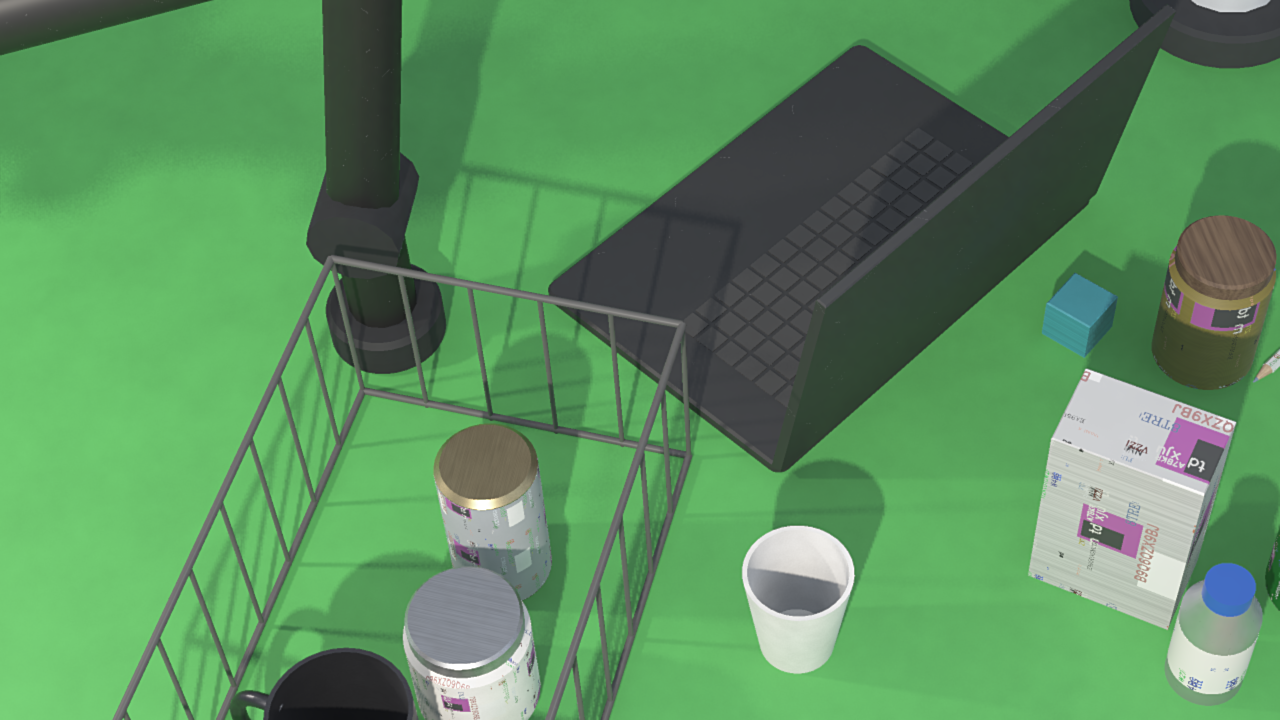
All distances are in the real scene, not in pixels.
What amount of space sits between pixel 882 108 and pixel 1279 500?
0.437 m

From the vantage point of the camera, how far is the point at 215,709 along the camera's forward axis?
4.769ft

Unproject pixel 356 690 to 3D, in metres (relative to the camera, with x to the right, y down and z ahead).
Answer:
(-0.174, 0.203, 1.385)

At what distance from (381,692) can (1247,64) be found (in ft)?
2.793

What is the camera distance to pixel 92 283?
1679 mm

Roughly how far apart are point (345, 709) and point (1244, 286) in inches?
25.36

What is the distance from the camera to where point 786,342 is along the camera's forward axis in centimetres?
159.9

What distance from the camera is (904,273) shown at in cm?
143.2

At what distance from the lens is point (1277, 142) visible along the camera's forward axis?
171.1 centimetres

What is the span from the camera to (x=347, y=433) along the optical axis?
157.9 centimetres

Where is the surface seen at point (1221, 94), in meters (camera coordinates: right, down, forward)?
(0.450, -0.206, 1.744)

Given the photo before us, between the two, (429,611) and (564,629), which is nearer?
(429,611)

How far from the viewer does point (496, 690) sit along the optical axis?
137.8 cm

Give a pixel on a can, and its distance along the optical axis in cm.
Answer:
(494, 505), 139.7 cm

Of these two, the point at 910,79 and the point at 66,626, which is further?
the point at 910,79

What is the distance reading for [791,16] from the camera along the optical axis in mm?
1818

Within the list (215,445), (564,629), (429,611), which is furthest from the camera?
(215,445)

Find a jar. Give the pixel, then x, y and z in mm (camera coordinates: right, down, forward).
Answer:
(1214, 302), at (382, -38, 1496)

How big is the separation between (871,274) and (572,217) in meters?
0.377
